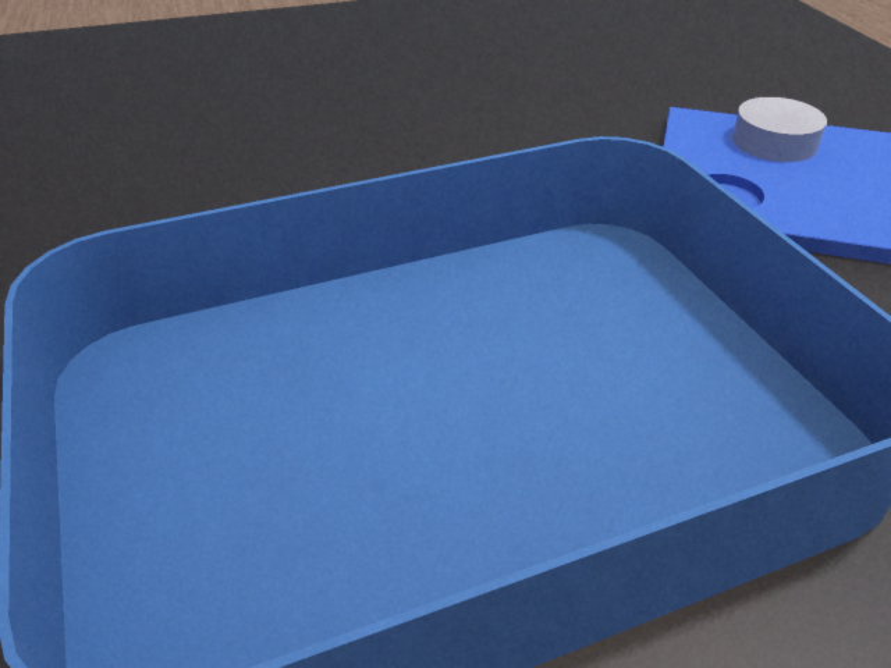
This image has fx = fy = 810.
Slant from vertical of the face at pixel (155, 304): 0°
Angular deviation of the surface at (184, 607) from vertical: 90°
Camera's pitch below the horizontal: 40°
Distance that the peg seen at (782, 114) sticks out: 16 mm
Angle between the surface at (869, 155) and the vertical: 90°
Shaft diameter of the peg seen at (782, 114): 45 mm
